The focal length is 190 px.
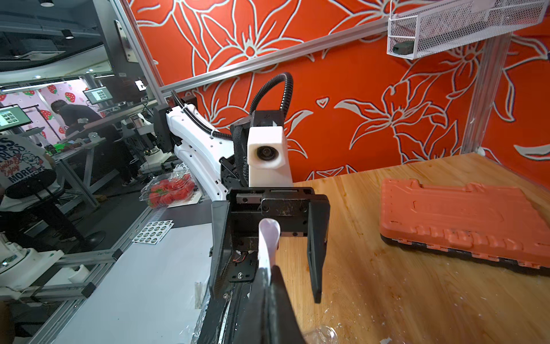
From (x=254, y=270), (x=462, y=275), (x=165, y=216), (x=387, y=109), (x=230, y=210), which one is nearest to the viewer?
(x=230, y=210)

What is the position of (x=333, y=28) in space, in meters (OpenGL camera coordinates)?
(0.191, 0.385, -0.570)

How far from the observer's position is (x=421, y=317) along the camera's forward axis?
33.4 cm

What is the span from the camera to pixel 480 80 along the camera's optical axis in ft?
1.96

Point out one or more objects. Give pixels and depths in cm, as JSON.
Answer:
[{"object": "orange tool case", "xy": [464, 220], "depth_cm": 39.8}]

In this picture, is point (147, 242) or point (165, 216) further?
point (165, 216)

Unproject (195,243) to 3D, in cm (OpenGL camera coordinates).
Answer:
(-23.8, -22.8, -61.9)

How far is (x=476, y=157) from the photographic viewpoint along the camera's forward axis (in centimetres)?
63.4

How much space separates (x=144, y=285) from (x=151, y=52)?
67.1 cm

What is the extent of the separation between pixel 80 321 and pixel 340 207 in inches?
29.49

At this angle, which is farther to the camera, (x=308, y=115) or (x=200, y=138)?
(x=308, y=115)

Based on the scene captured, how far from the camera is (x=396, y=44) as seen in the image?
52.6 cm

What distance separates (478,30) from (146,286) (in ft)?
3.36

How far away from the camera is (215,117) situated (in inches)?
28.48

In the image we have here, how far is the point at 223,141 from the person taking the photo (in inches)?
16.36

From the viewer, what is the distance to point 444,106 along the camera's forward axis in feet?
2.13

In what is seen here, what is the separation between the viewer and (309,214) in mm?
176

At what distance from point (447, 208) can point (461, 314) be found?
7.73 inches
